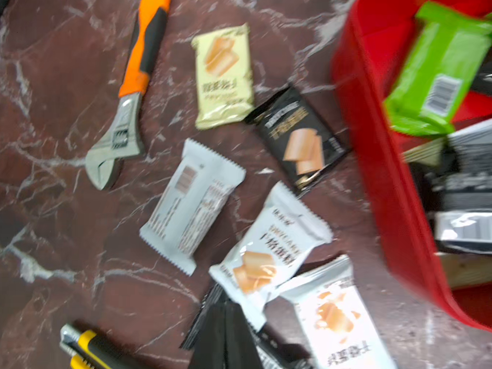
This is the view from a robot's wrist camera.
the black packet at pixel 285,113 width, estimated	0.042 m
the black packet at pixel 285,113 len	0.068 m
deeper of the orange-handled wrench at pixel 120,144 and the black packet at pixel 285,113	the orange-handled wrench
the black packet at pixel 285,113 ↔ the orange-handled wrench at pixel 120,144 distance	0.147 m
